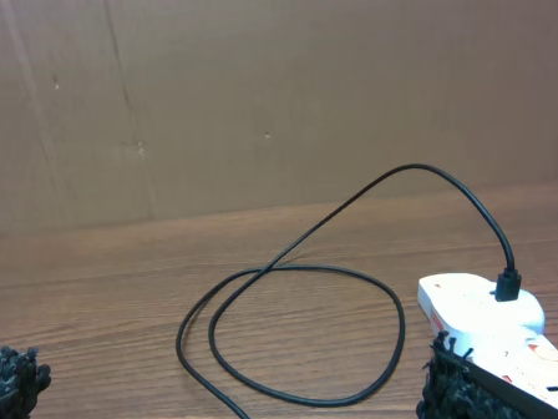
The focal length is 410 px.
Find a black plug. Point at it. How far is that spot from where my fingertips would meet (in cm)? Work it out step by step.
Where the fingertips would meet: pixel (233, 371), depth ≈ 9.5 cm
Black plug: pixel (507, 287), depth ≈ 28.1 cm
Ahead = object depth - fingertip depth = 28.1 - 9.5 = 18.6 cm
Right of the fingertips ≈ 19.2 cm
Down from the fingertips ≈ 1.1 cm
Distance = sqrt(ahead^2 + right^2 + down^2) = sqrt(18.6^2 + 19.2^2 + 1.1^2) = 26.8 cm
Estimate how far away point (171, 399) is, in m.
0.321
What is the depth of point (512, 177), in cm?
59.0
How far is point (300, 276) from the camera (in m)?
0.446
